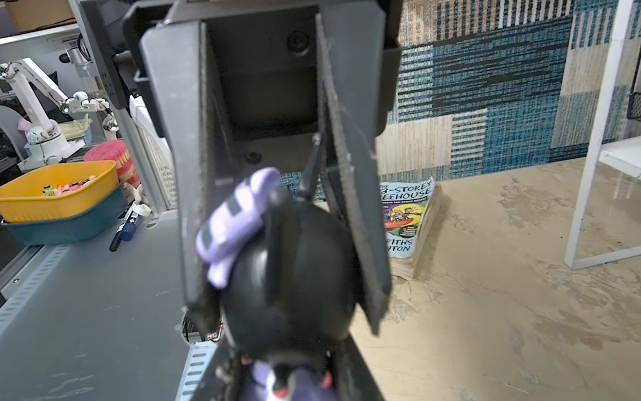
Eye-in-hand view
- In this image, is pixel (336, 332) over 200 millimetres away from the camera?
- no
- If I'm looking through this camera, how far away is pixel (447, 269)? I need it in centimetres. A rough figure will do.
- 50 centimetres
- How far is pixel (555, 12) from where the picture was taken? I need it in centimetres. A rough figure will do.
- 61 centimetres
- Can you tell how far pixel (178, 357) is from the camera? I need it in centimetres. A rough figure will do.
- 43 centimetres
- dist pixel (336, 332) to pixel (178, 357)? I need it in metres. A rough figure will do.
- 0.44 metres
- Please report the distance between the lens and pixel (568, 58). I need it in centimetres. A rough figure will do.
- 66 centimetres
